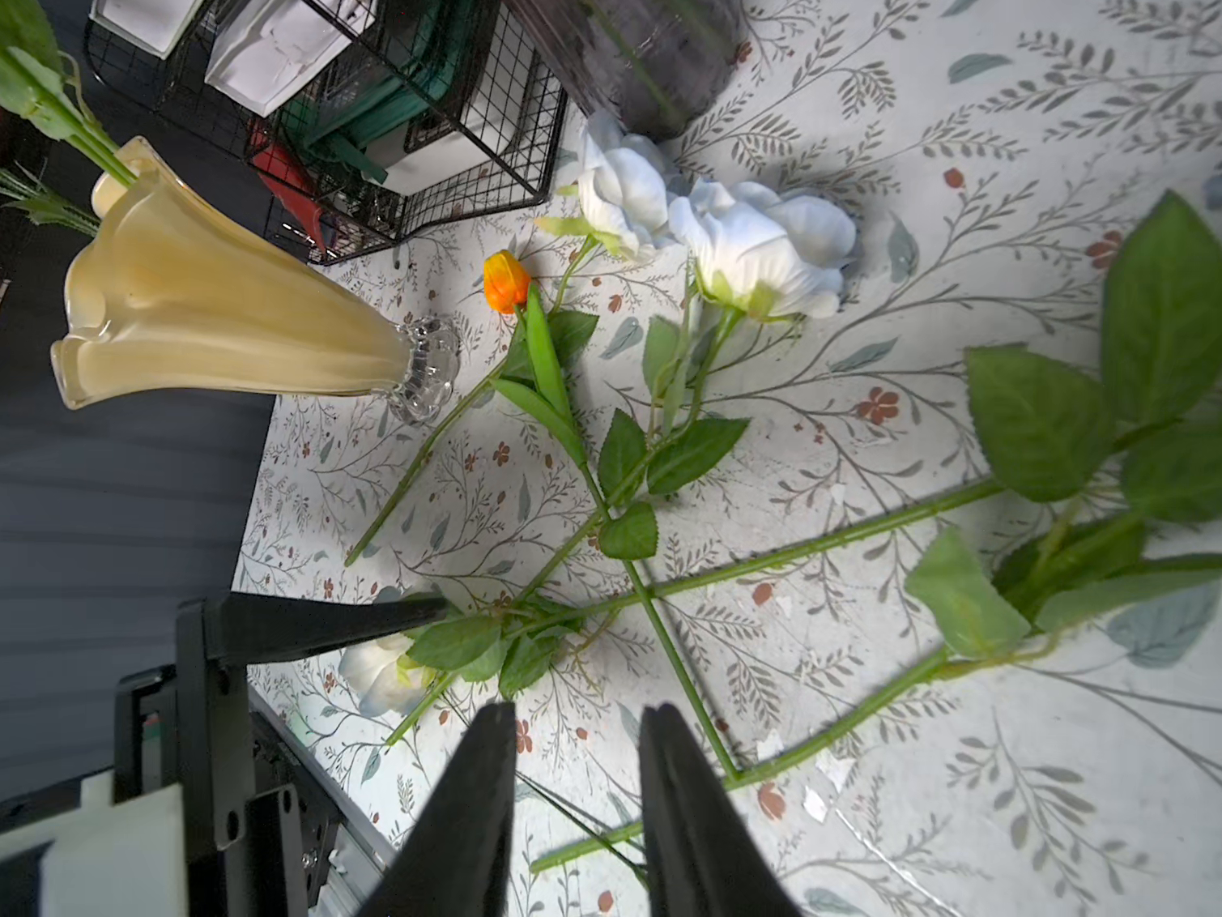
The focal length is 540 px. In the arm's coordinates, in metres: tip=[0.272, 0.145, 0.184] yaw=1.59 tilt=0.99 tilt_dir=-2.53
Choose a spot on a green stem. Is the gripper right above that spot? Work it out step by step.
Green stem: pixel (926, 668)
Where the gripper would land: (859, 661)
Error right in the picture ~ 0.025 m
Error up in the picture ~ 0.000 m
Picture right, in the arm's axes = (cos(yaw), sin(yaw)) = (cos(1.59), sin(1.59)) = (-0.019, 1.000)
Picture up, in the arm's axes = (-sin(yaw), cos(yaw)) = (-1.000, -0.019)
Move = error right * picture right + error up * picture up = 0.025 * (-0.019, 1.000) + 0.000 * (-1.000, -0.019) = (0.000, 0.025) m
Target = tip + move = (0.272, 0.145) + (0.000, 0.025) = (0.272, 0.170) m
Length of the move = sqrt(0.000**2 + 0.025**2) = 0.025 m
Lined up (within 0.02 m)? 0.025 >= 0.02, so no
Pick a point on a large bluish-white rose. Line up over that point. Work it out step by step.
Large bluish-white rose: pixel (770, 246)
Where the gripper would land: (859, 661)
Error right in the picture ~ 0.000 m
Error up in the picture ~ 0.154 m
Picture right, in the arm's axes = (cos(yaw), sin(yaw)) = (cos(1.59), sin(1.59)) = (-0.019, 1.000)
Picture up, in the arm's axes = (-sin(yaw), cos(yaw)) = (-1.000, -0.019)
Move = error right * picture right + error up * picture up = 0.000 * (-0.019, 1.000) + 0.154 * (-1.000, -0.019) = (-0.154, -0.003) m
Target = tip + move = (0.272, 0.145) + (-0.154, -0.003) = (0.118, 0.142) m
Length of the move = sqrt((-0.154)**2 + (-0.003)**2) = 0.154 m
Lined up before moving (within 0.02 m)? 0.154 >= 0.02, so no
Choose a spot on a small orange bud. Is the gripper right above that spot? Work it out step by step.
Small orange bud: pixel (505, 280)
Where the gripper would land: (859, 661)
Error right in the picture ~ -0.190 m
Error up in the picture ~ 0.220 m
Picture right, in the arm's axes = (cos(yaw), sin(yaw)) = (cos(1.59), sin(1.59)) = (-0.019, 1.000)
Picture up, in the arm's axes = (-sin(yaw), cos(yaw)) = (-1.000, -0.019)
Move = error right * picture right + error up * picture up = -0.190 * (-0.019, 1.000) + 0.220 * (-1.000, -0.019) = (-0.216, -0.194) m
Target = tip + move = (0.272, 0.145) + (-0.216, -0.194) = (0.056, -0.049) m
Length of the move = sqrt((-0.216)**2 + (-0.194)**2) = 0.290 m
Lined up (within 0.02 m)? 0.290 >= 0.02, so no
